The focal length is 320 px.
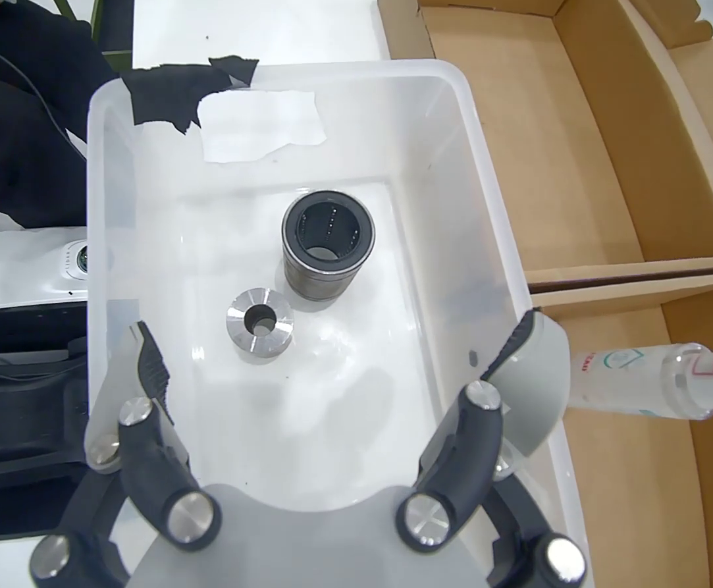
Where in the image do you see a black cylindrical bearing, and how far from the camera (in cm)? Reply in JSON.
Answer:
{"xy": [328, 243], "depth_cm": 23.0}

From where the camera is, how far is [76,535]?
5.9 cm

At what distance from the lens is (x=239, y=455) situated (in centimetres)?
20.0

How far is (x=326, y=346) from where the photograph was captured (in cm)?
22.7

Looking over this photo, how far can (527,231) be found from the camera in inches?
10.80

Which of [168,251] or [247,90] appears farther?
[168,251]

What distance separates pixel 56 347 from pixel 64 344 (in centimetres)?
3.1

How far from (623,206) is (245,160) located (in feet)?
1.102

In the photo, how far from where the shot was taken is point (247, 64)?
0.151m

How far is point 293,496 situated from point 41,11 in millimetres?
683

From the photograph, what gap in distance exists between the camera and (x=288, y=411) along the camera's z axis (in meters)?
0.212

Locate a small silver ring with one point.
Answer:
(258, 320)

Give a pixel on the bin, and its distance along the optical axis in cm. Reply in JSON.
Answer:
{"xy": [280, 70], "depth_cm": 15.7}

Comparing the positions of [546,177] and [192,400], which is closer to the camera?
[192,400]

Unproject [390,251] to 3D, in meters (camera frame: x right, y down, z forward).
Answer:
(0.025, -0.033, 0.253)

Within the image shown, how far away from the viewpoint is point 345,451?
0.213 meters

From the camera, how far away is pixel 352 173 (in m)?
0.249

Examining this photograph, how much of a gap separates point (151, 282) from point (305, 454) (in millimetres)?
165

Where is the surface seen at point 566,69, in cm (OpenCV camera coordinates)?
(21.8, -23.2, 33.2)

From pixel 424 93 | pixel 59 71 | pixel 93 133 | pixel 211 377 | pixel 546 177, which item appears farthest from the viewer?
pixel 59 71
